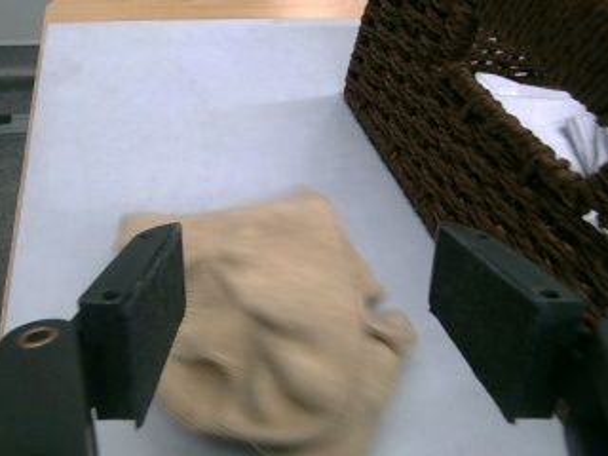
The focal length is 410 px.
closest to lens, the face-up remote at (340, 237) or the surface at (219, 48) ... not in view
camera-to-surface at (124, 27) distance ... 12.4 inches
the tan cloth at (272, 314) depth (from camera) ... 6.1 inches
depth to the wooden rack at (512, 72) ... can't see any wooden rack
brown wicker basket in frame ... true
